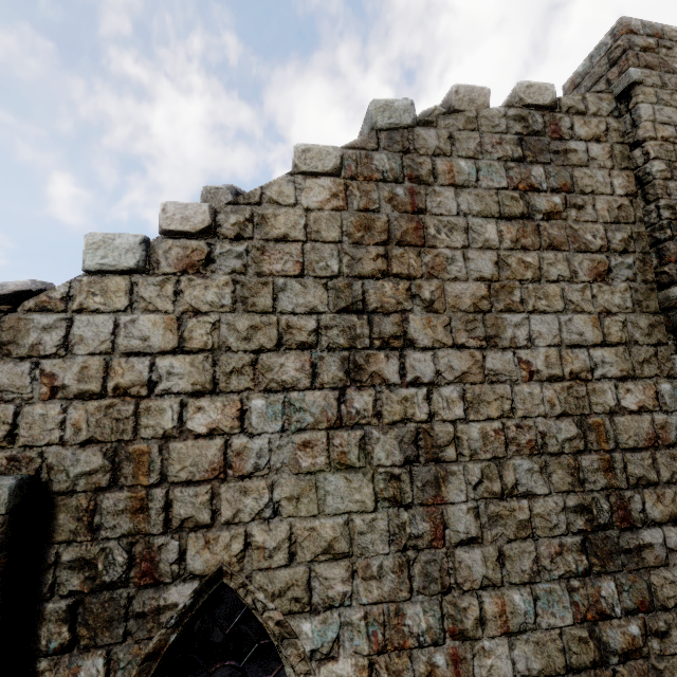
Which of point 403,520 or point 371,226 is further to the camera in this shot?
point 371,226

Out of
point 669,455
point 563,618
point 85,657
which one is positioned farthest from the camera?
point 669,455

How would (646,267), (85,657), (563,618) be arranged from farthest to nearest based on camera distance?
(646,267) → (563,618) → (85,657)

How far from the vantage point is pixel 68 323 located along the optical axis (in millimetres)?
3742

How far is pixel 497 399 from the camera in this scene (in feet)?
14.6

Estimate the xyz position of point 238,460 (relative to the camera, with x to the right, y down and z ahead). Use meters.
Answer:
(-1.12, 1.37, 3.79)

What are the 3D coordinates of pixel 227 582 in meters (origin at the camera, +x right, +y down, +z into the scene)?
(-1.18, 2.60, 3.60)

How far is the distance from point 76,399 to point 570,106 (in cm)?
815

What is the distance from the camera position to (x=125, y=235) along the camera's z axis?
3967mm

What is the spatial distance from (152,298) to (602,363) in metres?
6.00

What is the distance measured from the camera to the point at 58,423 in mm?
3545

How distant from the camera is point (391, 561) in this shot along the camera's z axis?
3848mm

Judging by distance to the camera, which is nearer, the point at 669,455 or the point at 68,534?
the point at 68,534

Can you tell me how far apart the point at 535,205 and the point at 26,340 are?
6772 millimetres

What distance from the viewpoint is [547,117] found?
5.40 metres

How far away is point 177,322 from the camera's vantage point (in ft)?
12.9

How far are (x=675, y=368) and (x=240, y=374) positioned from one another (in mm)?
6106

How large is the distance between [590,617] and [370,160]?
6423mm

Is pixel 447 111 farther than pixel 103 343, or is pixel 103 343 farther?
pixel 447 111

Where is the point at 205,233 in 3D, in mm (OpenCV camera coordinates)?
(-1632, -1294, 4160)

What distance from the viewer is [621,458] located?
14.8ft

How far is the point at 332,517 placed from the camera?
3852 millimetres

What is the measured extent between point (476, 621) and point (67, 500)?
461cm
